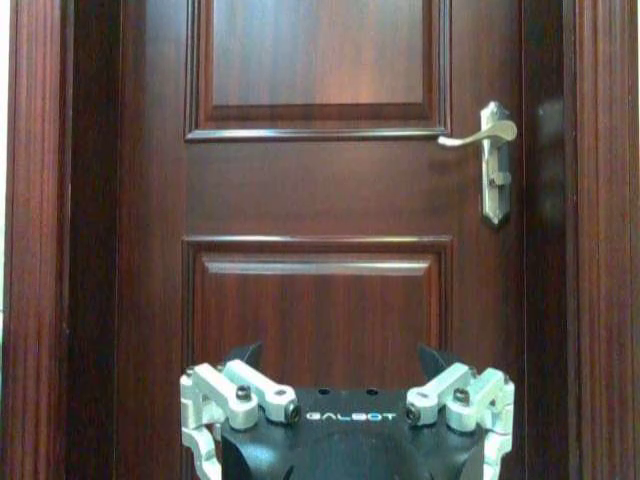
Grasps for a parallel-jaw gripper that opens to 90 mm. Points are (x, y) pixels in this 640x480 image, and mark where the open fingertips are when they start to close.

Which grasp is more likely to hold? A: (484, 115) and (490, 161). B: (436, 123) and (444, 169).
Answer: A

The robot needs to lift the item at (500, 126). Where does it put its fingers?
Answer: [[469, 129], [471, 157]]

